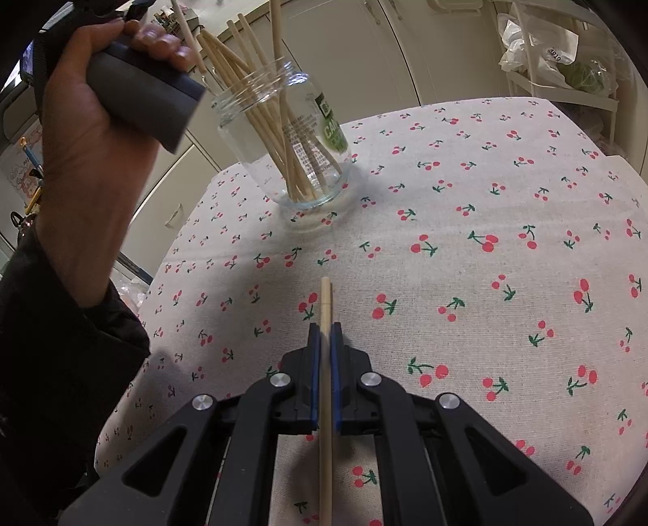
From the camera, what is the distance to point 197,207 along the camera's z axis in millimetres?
331

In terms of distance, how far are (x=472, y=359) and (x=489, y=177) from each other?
12.8cm

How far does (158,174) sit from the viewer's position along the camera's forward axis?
3.147 ft

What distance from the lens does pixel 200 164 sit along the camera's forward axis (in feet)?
3.833

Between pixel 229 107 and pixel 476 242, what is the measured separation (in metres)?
0.181

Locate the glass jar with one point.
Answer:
(284, 138)

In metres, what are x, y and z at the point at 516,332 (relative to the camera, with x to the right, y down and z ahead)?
(0.088, 0.028, 0.088)

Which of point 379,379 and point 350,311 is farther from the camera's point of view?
point 350,311

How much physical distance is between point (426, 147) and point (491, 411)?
0.666 feet

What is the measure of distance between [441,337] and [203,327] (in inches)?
6.79

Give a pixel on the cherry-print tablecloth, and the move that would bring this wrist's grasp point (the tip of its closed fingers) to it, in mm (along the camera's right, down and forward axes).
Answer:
[466,243], offset (78, -52, -4)

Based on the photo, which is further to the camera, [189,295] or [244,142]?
[189,295]

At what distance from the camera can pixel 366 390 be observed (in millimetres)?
72

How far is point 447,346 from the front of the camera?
0.334ft

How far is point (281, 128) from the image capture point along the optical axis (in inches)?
5.76

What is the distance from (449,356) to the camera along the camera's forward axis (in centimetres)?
9.9

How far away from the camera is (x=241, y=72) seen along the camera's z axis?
0.124m

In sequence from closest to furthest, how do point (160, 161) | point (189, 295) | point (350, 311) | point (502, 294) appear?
point (502, 294) → point (350, 311) → point (189, 295) → point (160, 161)

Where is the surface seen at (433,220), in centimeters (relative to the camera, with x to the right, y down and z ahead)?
(6.7, -3.2, 14.5)
